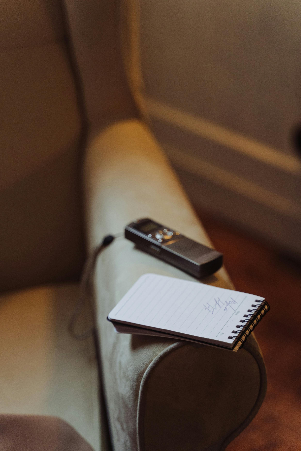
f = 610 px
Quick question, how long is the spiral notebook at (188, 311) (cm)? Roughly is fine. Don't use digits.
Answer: twelve centimetres
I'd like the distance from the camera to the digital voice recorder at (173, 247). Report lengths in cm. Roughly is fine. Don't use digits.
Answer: fifty-six centimetres
